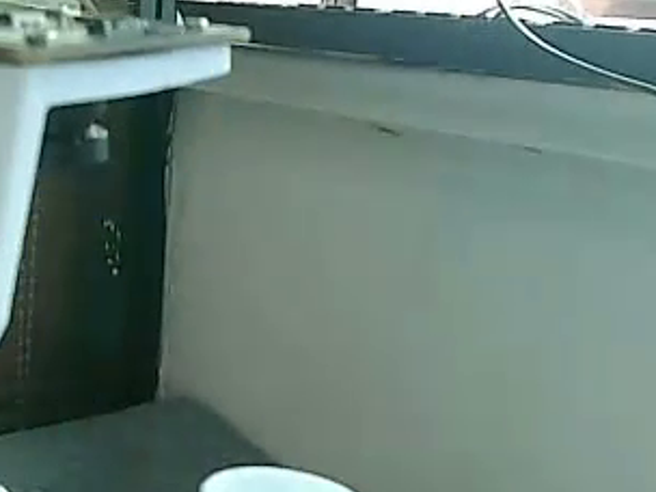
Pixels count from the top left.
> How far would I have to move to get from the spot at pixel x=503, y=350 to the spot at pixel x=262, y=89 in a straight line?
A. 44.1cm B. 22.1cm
B
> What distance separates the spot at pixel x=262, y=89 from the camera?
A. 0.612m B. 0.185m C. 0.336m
A
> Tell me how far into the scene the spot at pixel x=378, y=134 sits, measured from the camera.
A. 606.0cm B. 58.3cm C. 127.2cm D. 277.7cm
B
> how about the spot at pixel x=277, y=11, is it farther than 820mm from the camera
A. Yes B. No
B
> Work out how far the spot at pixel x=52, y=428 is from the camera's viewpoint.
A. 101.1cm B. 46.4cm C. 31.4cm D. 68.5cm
D
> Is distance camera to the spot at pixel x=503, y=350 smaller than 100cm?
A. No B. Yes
B
